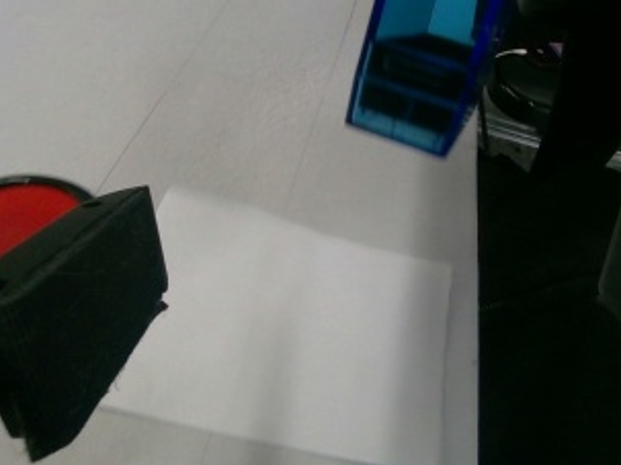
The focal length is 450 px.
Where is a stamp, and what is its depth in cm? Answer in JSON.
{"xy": [421, 70], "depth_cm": 11.9}
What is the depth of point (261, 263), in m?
0.216
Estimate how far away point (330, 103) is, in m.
0.292
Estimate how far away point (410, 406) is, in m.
0.191
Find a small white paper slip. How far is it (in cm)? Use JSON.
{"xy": [298, 339], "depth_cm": 19.8}
